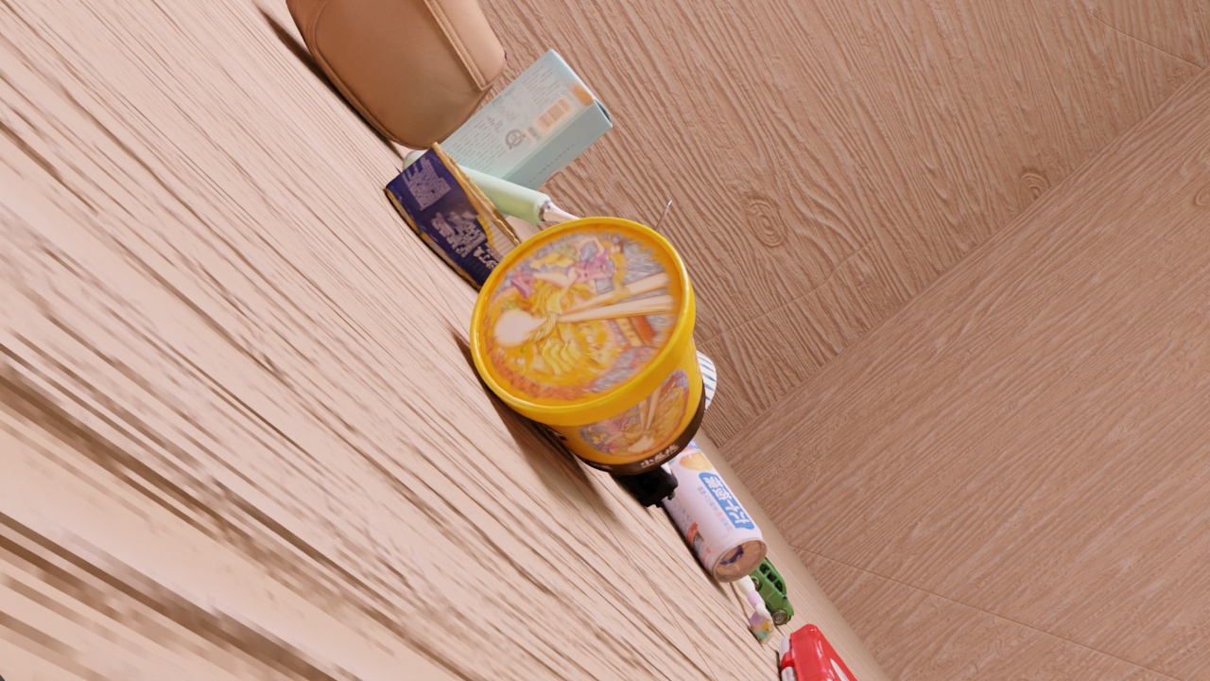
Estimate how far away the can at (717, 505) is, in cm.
72.0
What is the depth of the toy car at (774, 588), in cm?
84.8
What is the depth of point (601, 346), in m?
0.43
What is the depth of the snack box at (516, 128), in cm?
77.1
